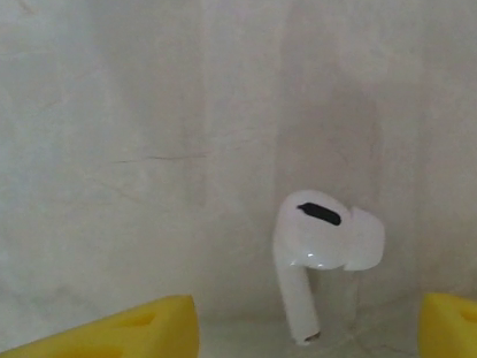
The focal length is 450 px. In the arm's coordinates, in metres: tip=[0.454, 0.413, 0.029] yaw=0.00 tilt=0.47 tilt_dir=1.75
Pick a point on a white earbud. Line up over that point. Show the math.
White earbud: at (318, 233)
Spot straight below the gripper: (308, 310)
Error right in the picture ≈ 0.003 m
Error up in the picture ≈ 0.018 m
Picture right, in the arm's axes = (cos(yaw), sin(yaw)) = (cos(0.00), sin(0.00)) = (1.000, 0.000)
Picture up, in the arm's axes = (-sin(yaw), cos(yaw)) = (0.000, 1.000)
Move = error right × picture right + error up × picture up = 0.003 × (1.000, 0.000) + 0.018 × (0.000, 1.000) = (0.003, 0.018) m
New position = tip + move = (0.454, 0.413) + (0.003, 0.018) = (0.457, 0.431) m
Distance to move = √(0.003² + 0.018²) = 0.018 m
Lined up already (within 0.02 m)? 0.018 < 0.02, so yes
